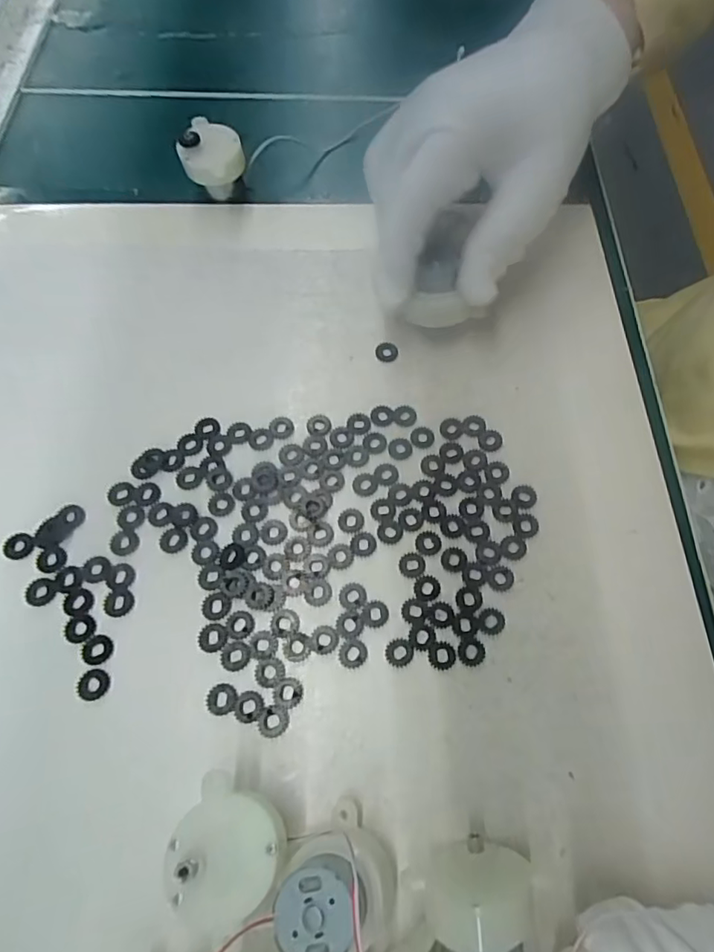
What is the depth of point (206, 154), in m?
0.272
